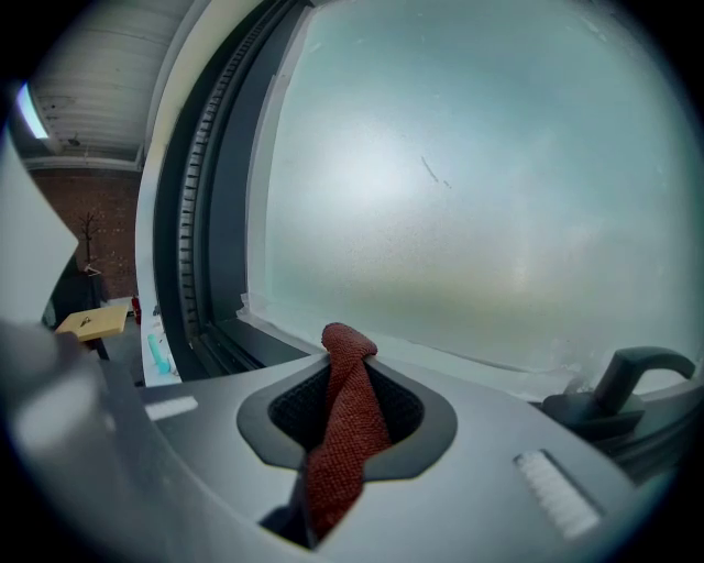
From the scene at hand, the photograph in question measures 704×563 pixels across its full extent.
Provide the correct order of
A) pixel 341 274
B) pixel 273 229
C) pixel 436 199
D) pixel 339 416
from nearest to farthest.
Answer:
1. pixel 339 416
2. pixel 436 199
3. pixel 341 274
4. pixel 273 229

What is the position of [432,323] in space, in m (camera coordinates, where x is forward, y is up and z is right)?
(0.108, -0.034, 0.056)

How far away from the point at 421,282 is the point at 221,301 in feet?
0.77

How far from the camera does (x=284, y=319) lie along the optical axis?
0.607ft

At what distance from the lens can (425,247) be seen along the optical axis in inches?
4.18

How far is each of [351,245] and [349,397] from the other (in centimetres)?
10.6

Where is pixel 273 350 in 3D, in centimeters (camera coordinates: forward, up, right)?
(15.3, -7.6, -8.1)

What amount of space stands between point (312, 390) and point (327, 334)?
1.46 inches

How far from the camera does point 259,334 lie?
175mm

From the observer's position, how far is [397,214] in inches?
4.42

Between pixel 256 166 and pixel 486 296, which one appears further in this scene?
pixel 256 166

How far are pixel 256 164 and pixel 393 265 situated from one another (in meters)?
0.23

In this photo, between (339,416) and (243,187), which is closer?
(339,416)

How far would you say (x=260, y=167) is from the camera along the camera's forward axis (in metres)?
0.18

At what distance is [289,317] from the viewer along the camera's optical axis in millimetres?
180

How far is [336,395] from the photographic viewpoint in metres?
0.09

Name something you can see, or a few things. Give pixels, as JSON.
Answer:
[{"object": "frosted glass", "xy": [462, 177]}, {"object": "red cloth", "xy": [343, 440]}]

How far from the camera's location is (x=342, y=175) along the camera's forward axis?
0.13m
